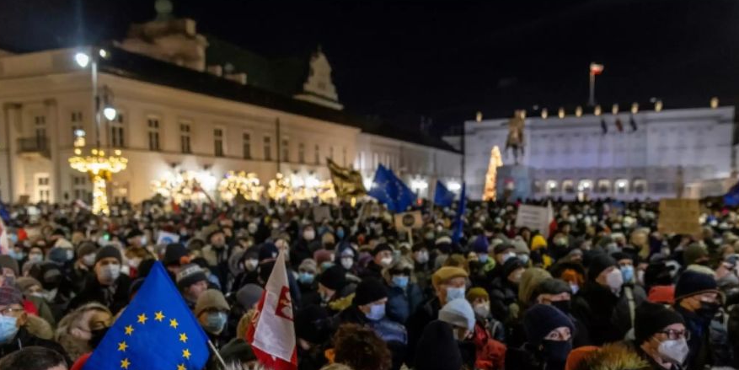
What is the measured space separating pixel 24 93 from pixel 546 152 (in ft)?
196

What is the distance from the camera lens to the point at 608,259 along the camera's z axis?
5.22 meters

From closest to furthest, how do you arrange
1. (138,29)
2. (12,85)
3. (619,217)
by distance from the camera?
(619,217), (12,85), (138,29)

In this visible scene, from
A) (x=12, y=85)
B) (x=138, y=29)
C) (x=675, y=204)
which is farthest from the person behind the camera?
(x=138, y=29)

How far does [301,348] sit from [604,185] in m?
71.7

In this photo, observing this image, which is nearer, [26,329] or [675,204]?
[26,329]

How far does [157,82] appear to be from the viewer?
30.0 meters

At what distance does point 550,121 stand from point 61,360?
72.9 meters

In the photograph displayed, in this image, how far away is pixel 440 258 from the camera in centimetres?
735

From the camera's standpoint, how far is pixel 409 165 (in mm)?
60416

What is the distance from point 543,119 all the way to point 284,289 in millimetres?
72317

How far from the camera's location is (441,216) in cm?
1820

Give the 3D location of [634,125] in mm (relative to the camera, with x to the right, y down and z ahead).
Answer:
(32703, -7371, 65668)

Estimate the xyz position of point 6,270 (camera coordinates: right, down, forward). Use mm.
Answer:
(-4136, 969, 6100)

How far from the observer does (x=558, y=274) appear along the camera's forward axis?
6.00 metres

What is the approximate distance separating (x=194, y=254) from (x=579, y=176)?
68.7 metres

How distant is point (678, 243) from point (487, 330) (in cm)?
756

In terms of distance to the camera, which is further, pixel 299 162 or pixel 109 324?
pixel 299 162

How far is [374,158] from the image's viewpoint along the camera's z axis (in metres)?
54.4

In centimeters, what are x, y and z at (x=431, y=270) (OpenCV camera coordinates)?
(88, 123, 766)

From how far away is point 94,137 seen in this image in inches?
1086

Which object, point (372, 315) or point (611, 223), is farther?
point (611, 223)

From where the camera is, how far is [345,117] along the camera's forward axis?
170 feet
